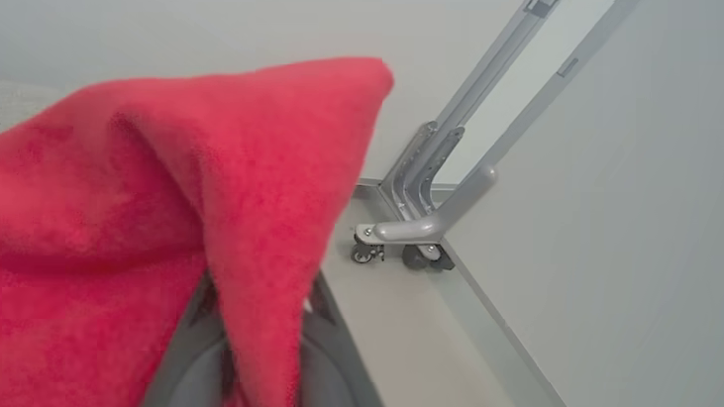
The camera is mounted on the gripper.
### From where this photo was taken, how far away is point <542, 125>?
Maybe 80.5 centimeters.

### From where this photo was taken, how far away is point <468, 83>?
Maybe 91.3 centimeters.

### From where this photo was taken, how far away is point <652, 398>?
Maybe 67.7 centimeters.

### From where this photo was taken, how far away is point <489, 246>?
Maybe 86.8 centimeters.

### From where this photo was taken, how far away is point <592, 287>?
Maybe 73.9 centimeters.

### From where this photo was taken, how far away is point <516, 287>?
Maybe 82.9 centimeters.

